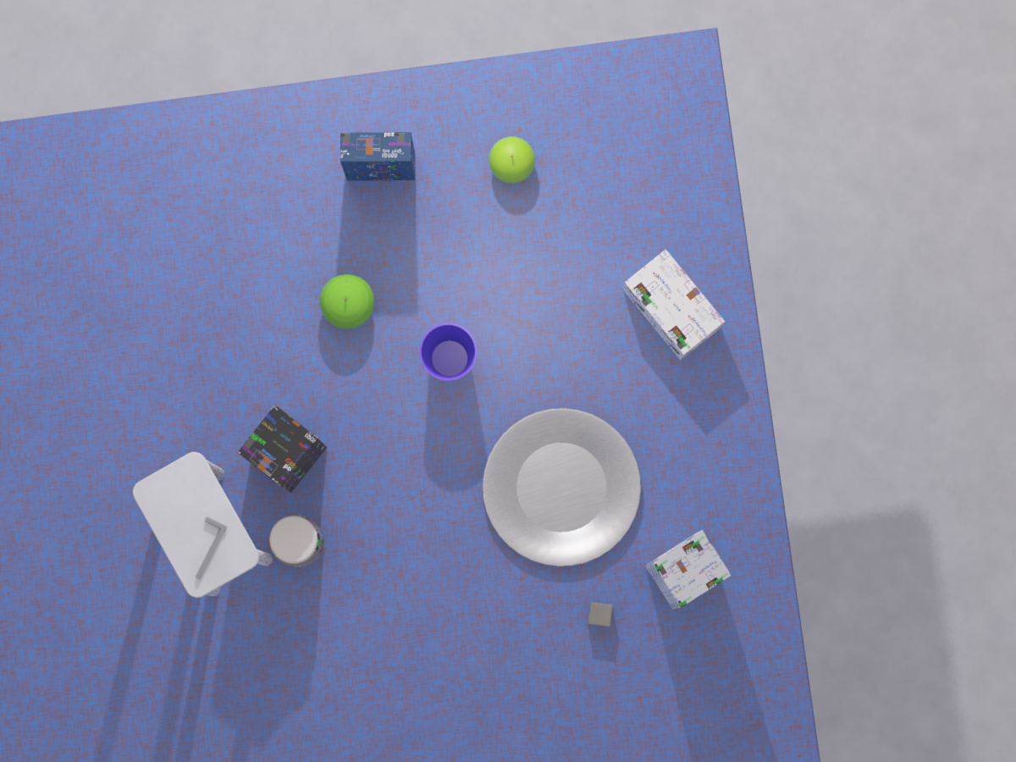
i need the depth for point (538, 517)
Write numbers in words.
Four hundred one centimetres.
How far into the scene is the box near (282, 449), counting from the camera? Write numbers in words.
Three hundred eighty-three centimetres.
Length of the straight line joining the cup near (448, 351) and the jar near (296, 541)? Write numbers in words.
Thirty-four centimetres.
